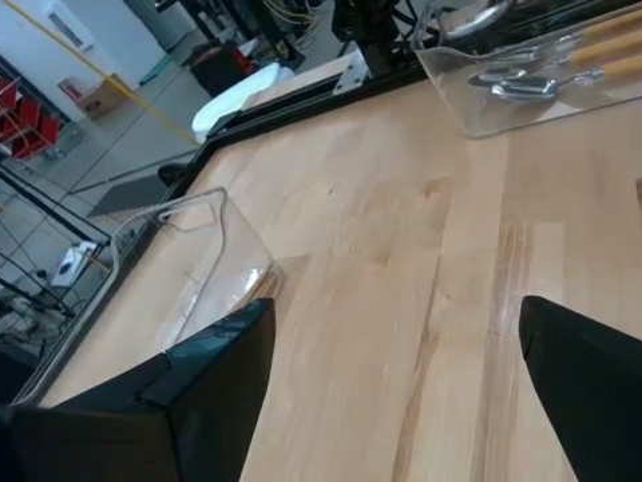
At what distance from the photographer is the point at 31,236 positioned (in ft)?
10.726

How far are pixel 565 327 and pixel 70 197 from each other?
4.864 metres

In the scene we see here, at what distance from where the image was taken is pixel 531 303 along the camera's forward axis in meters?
0.099

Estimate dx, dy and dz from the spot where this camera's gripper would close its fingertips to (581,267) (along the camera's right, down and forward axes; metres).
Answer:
(0.156, -0.003, 0.169)

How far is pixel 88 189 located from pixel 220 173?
407.1cm

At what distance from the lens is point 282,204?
0.552m

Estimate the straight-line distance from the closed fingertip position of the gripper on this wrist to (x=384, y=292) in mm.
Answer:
254

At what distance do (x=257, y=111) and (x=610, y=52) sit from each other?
561 mm

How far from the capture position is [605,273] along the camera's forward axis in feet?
0.869

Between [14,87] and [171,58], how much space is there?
177.6 cm

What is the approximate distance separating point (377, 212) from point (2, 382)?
2455 millimetres

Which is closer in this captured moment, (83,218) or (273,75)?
(273,75)

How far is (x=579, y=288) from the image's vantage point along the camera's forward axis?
0.268 m

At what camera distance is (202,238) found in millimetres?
607

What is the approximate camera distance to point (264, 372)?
99mm

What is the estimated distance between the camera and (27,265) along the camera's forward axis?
3.124m

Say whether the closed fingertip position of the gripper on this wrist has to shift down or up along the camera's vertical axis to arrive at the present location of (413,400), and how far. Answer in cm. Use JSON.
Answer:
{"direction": "down", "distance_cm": 8.5}

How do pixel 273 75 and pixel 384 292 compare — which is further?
pixel 273 75

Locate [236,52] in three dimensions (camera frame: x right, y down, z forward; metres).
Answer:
(-0.760, -1.699, 3.994)

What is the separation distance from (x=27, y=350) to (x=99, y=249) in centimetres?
74.2

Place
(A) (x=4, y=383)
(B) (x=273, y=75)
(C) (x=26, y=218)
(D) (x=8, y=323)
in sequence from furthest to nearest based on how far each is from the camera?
(C) (x=26, y=218)
(D) (x=8, y=323)
(A) (x=4, y=383)
(B) (x=273, y=75)

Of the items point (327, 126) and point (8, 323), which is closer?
point (327, 126)

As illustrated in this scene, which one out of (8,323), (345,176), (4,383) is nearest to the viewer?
(345,176)

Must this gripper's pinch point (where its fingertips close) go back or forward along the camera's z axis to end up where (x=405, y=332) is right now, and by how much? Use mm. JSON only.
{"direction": "forward", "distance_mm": 211}

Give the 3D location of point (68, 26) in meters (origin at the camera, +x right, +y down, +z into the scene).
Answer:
(-2.937, -2.511, 5.274)

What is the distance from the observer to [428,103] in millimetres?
524

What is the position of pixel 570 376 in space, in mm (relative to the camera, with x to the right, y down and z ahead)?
(48, 26, 80)
